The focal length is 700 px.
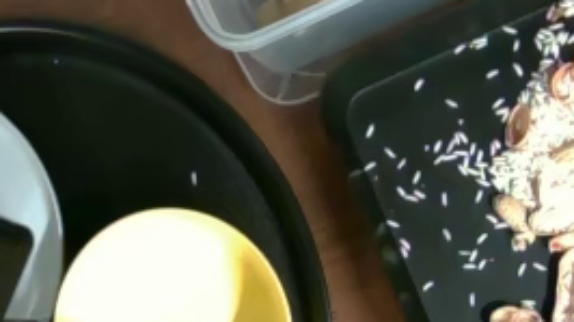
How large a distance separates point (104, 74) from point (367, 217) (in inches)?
6.53

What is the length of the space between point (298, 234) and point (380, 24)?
0.356ft

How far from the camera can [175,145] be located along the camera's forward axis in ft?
1.248

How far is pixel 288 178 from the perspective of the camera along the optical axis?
37.3cm

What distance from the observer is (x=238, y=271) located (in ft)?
1.161

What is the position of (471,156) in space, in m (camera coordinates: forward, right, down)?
(0.357, 0.092, -0.001)

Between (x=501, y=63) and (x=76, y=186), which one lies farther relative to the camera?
(x=76, y=186)

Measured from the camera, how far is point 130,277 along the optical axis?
356mm

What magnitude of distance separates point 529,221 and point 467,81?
0.250 ft

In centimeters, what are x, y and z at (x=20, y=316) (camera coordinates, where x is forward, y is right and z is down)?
(37.3, -14.7, 8.6)

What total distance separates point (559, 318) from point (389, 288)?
0.270ft

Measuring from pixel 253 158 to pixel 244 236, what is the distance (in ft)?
0.135

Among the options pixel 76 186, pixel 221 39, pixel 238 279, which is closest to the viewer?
pixel 221 39

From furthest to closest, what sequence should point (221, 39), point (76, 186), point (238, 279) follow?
1. point (76, 186)
2. point (238, 279)
3. point (221, 39)

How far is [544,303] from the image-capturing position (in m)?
0.344

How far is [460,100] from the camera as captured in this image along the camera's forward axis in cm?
36.1

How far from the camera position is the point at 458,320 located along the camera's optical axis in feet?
1.144

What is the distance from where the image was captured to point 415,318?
13.48 inches

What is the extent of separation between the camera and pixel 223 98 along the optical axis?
38.1 centimetres

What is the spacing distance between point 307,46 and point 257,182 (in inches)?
3.27

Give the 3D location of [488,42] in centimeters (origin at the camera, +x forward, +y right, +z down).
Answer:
(36.2, 10.0, -5.8)

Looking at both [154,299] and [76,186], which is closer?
[154,299]

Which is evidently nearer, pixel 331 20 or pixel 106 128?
pixel 331 20
